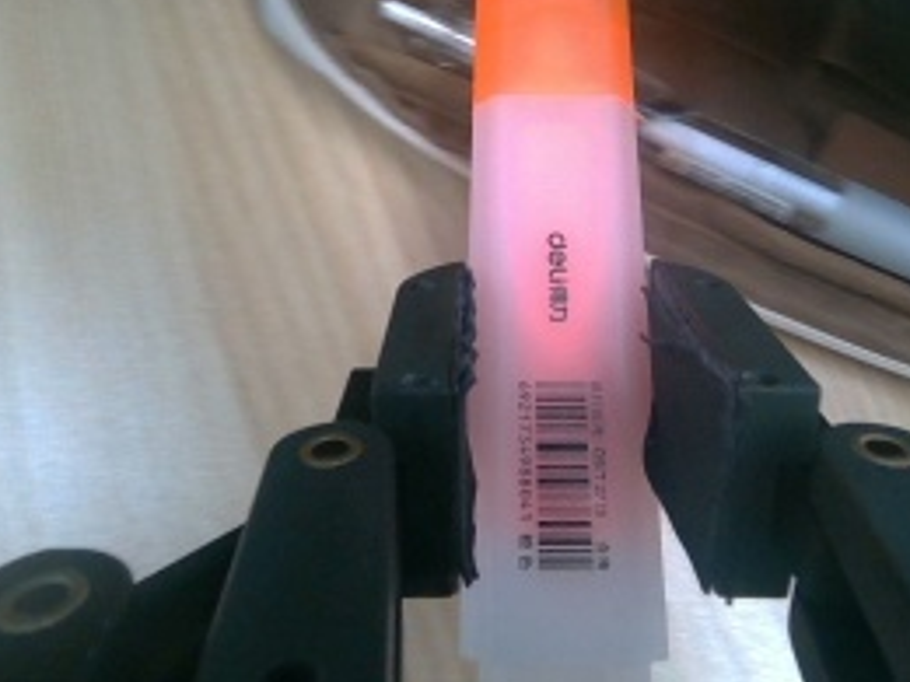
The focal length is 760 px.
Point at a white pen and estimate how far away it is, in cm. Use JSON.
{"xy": [820, 204], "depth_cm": 13.7}
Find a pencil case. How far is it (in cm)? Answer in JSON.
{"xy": [831, 36], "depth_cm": 15.6}
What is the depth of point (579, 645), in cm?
7.6
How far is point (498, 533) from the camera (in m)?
0.078
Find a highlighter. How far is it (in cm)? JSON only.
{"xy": [561, 603], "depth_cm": 7.7}
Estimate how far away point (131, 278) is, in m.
0.149
